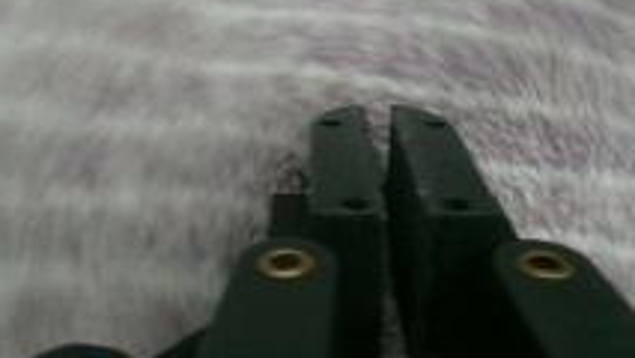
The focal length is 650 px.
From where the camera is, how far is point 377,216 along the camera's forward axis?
0.076 metres

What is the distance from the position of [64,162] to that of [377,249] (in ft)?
0.177

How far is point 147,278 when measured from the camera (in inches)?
3.75

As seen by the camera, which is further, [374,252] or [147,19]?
[147,19]

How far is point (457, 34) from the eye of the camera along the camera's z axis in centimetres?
12.5

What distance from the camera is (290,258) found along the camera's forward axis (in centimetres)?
7.2

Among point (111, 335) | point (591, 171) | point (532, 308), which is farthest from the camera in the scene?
point (591, 171)

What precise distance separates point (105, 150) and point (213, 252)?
24 millimetres

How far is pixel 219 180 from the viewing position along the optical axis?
0.103m

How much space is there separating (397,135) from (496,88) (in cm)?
3.6

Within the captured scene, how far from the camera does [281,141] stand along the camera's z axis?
0.355 feet

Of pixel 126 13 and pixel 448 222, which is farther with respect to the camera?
pixel 126 13

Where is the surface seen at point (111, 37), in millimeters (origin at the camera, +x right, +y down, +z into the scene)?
(-38, -26, 118)

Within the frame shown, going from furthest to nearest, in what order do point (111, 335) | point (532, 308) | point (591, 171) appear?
1. point (591, 171)
2. point (111, 335)
3. point (532, 308)

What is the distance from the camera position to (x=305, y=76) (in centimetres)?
11.6

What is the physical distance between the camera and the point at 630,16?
0.443ft

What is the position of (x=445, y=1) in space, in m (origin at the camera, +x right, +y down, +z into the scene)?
(0.026, -0.036, 0.130)

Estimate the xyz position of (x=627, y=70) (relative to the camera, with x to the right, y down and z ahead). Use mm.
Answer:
(61, -21, 126)

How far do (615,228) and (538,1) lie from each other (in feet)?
0.175

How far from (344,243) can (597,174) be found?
0.189 feet

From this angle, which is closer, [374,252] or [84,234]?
[374,252]

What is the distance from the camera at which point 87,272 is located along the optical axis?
0.312 ft
